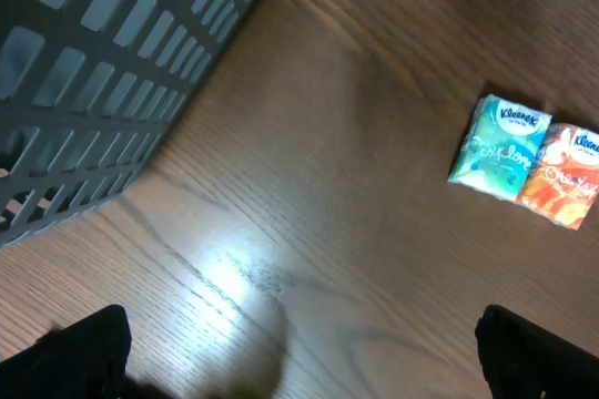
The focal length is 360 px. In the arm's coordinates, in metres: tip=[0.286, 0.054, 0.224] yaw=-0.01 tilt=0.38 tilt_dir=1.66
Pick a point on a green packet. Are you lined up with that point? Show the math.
Green packet: at (495, 161)
Going straight down, the gripper lands at: (308, 217)
Error right in the image: about 0.148 m
Error up in the image: about 0.050 m
Image right, in the arm's axes = (cos(yaw), sin(yaw)) = (cos(-0.01), sin(-0.01)) = (1.000, -0.010)
Image up, in the arm's axes = (-sin(yaw), cos(yaw)) = (0.010, 1.000)
Move = error right * image right + error up * image up = 0.148 * (1.000, -0.010) + 0.050 * (0.010, 1.000) = (0.148, 0.049) m
New position = tip + move = (0.286, 0.054) + (0.148, 0.049) = (0.434, 0.103) m
Length of the move = sqrt(0.148^2 + 0.049^2) = 0.156 m
Lined up (within 0.02 m)? 0.156 >= 0.02, so no
